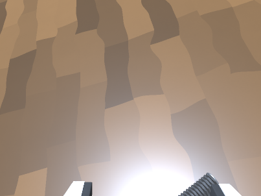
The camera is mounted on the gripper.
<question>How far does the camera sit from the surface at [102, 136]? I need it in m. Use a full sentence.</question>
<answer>As far as I can tell, the surface at [102, 136] is 0.174 meters from the camera.</answer>
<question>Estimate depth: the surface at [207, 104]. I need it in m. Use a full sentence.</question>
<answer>The image puts the surface at [207, 104] at a depth of 0.169 meters.</answer>
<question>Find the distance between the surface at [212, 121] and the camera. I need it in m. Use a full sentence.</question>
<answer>From the lens, the surface at [212, 121] is about 0.162 meters away.</answer>
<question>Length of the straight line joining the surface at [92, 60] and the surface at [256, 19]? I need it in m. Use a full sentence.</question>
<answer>A straight line from the surface at [92, 60] to the surface at [256, 19] would be 0.101 meters long.</answer>
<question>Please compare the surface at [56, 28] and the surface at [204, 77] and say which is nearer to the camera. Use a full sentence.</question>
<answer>Between the surface at [204, 77] and the surface at [56, 28], the nearer to the camera turns out to be the surface at [204, 77].</answer>
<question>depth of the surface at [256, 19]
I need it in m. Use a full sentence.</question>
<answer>Seen from the camera, the surface at [256, 19] lies at a depth of 0.199 meters.</answer>
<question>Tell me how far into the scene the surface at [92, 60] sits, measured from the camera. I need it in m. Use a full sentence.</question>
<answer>Looking through the camera, the surface at [92, 60] is about 0.218 meters away.</answer>
